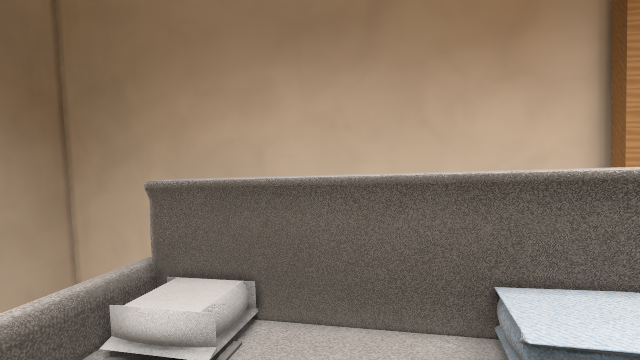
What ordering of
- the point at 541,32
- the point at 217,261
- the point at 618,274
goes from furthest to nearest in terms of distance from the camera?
1. the point at 541,32
2. the point at 217,261
3. the point at 618,274

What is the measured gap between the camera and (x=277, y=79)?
1.882 m

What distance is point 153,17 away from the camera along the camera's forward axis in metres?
2.041

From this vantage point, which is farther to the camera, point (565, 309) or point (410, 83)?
point (410, 83)

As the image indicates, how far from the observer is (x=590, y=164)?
61.27 inches

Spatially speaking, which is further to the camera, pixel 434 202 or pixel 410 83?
pixel 410 83

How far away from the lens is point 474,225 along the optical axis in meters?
1.144

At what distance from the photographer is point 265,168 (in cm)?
193.2

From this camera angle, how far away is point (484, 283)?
1147 mm

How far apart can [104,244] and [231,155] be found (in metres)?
1.032

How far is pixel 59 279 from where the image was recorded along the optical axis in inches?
86.46

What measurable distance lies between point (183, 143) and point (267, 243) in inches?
40.35

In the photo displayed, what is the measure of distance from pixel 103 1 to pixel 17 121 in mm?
835

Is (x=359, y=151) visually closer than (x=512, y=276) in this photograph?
No

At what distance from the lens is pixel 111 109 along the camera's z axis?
2.152 m

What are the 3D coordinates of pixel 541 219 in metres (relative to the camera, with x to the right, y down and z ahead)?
(0.675, 0.120, 1.101)

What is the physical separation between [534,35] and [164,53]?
1.873m

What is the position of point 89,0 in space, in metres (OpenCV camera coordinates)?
(-1.366, -1.063, 2.140)

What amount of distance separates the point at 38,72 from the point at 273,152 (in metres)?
1.481

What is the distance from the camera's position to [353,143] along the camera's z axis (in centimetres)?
180.5

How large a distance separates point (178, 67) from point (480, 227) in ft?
5.750

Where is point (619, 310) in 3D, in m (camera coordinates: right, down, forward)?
(0.782, 0.341, 0.944)

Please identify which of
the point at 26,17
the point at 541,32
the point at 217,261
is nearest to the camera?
the point at 217,261
